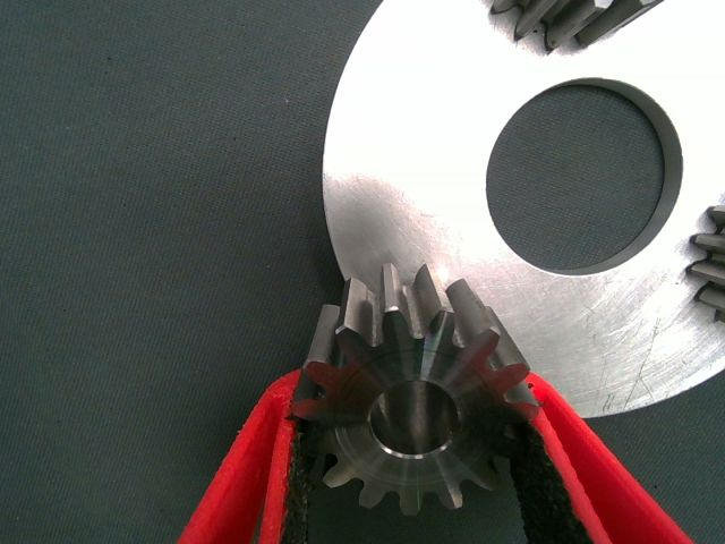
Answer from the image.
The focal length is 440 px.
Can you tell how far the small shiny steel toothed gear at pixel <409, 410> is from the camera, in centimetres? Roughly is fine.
8 cm.
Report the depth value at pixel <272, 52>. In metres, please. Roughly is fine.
0.12 m.
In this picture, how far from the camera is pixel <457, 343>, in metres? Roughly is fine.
0.07 m.
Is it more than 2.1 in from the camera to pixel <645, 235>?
Yes.
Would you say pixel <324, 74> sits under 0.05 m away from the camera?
No.
